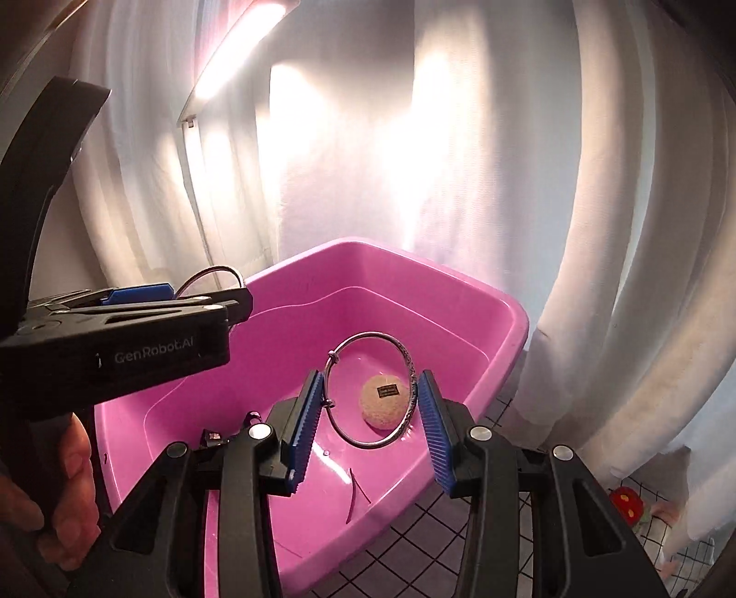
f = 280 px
Looking at this photo, what's the depth of the surface at x=241, y=183? Measure in centimeters. No need to be exact.
48 centimeters.
Distance of the surface at x=595, y=298 from the lens? Measure in centimeters. No need to be exact.
17 centimeters.
How far would I have to move to get from the surface at x=209, y=427 to the surface at x=325, y=420 in a straight line? Measure in centimeters. No need to be exact.
15 centimeters.
What is the direct line distance between the surface at x=369, y=166 and the surface at x=290, y=232? Measure in centimeters. No need to be exact.
14 centimeters.
Which is at a greater distance from the camera, the surface at x=434, y=163 or the surface at x=369, y=166?
The surface at x=369, y=166.
What's the depth to the surface at x=325, y=420? Measure in centimeters. No need to be exact.
35 centimeters.
Distance between the surface at x=434, y=163 and the surface at x=595, y=298 please
Measure in centimeters. No need to be exact.
19 centimeters.
